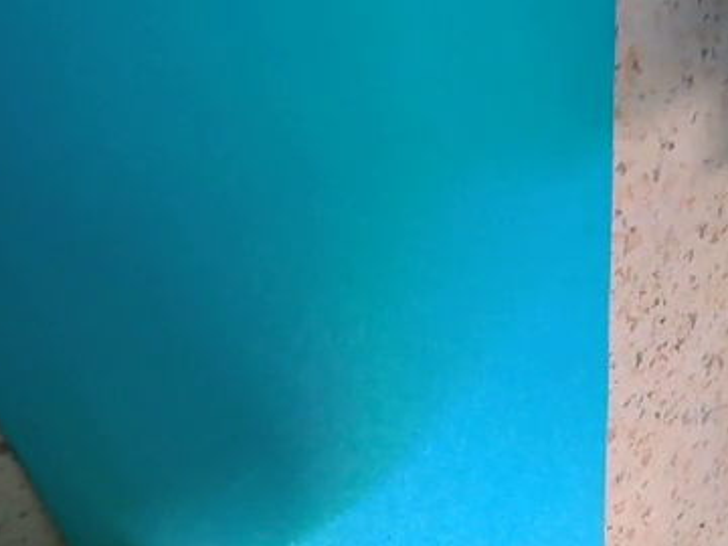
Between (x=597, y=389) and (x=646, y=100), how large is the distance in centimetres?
5.1

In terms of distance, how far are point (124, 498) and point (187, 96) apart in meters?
0.04

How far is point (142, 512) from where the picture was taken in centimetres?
8.4

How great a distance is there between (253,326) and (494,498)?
65 mm

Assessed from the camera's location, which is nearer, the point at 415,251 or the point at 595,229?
the point at 415,251

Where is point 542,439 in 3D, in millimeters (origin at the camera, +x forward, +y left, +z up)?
(137, -31, -29)

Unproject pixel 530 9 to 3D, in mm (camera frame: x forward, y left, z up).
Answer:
(104, -21, 33)

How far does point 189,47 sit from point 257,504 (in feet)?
0.18

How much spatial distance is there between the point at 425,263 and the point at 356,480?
0.102ft

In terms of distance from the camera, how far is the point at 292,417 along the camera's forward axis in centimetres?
9.5

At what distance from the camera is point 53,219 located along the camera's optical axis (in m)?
0.07

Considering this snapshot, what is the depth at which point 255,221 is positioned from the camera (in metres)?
0.08

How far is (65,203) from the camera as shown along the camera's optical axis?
0.07 metres

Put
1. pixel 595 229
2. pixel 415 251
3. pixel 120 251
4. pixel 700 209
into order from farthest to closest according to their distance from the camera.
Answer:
pixel 700 209, pixel 595 229, pixel 415 251, pixel 120 251

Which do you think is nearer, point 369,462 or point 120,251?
point 120,251

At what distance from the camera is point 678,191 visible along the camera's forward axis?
0.14 metres

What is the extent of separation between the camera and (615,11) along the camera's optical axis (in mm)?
116

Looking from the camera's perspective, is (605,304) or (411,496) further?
(605,304)

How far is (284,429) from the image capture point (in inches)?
3.74

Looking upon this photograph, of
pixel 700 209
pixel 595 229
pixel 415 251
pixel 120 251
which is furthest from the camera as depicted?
pixel 700 209

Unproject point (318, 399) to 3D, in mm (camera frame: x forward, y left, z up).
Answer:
(97, 6, -16)

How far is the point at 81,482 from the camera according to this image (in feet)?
0.26
